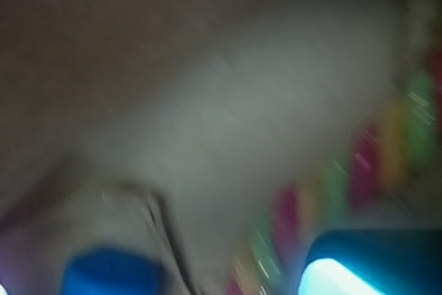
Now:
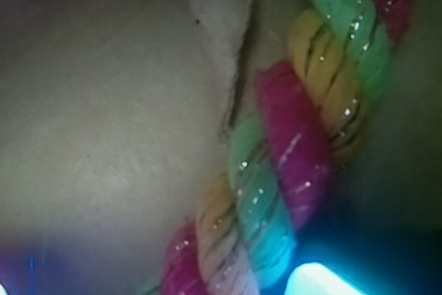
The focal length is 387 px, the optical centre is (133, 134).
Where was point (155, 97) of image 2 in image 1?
[364, 50]
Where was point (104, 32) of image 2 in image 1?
[340, 7]
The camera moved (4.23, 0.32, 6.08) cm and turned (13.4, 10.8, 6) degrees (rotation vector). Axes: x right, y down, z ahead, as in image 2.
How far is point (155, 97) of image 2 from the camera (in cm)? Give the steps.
Same point in image 1: (364, 50)
Lens distortion: too large to triangulate
Depth ≈ 6.9 cm
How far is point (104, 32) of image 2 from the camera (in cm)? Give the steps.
Same point in image 1: (340, 7)
Lens distortion: too large to triangulate
Depth ≈ 6.9 cm
